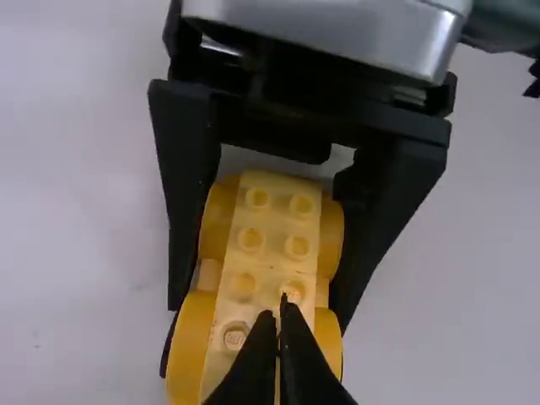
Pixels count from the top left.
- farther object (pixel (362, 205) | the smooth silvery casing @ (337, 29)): pixel (362, 205)
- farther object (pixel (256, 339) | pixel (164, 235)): pixel (164, 235)
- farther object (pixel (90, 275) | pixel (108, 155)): pixel (108, 155)
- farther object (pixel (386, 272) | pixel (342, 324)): pixel (386, 272)
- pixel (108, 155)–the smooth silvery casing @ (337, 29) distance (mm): 140
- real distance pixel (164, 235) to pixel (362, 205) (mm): 89
